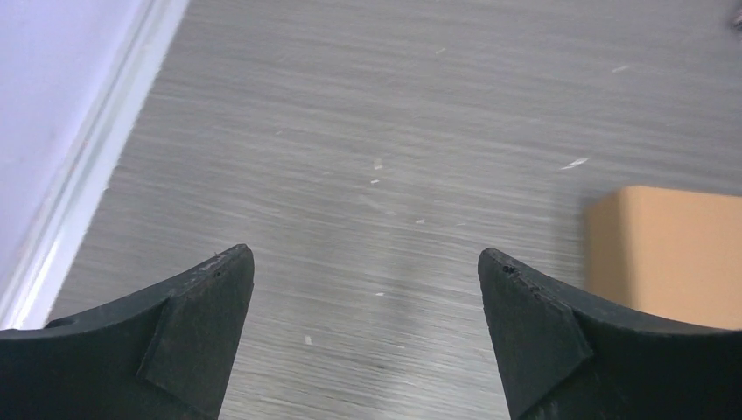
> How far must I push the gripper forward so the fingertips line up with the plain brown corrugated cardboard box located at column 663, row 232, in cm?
8.2 cm
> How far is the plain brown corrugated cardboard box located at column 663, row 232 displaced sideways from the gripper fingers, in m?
Right: 0.216 m
